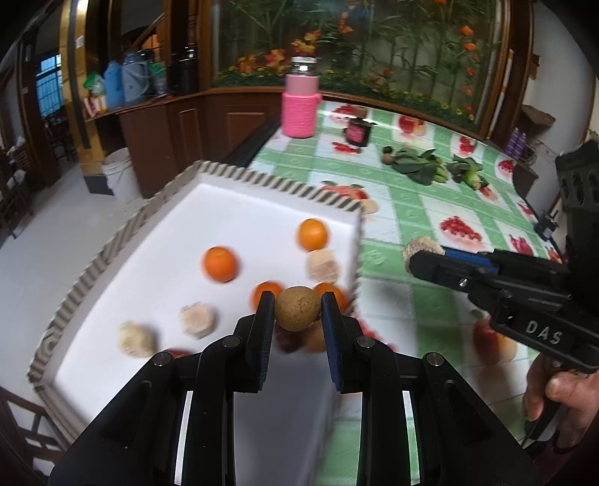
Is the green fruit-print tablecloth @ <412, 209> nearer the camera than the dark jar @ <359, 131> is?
Yes
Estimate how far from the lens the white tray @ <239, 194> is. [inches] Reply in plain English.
Seen from the camera, the white tray @ <239, 194> lies at a depth of 11.4 in.
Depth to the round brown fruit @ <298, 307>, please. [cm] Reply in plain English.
The round brown fruit @ <298, 307> is at a depth of 10.9 cm.
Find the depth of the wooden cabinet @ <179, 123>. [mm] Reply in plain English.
The z-distance from the camera to the wooden cabinet @ <179, 123> is 1114 mm.
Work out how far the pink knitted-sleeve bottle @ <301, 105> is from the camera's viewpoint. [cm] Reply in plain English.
The depth of the pink knitted-sleeve bottle @ <301, 105> is 41.7 cm.
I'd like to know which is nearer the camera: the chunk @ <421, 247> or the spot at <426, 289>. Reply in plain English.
From the camera's viewpoint, the closer of the chunk @ <421, 247> and the spot at <426, 289> is the chunk @ <421, 247>.
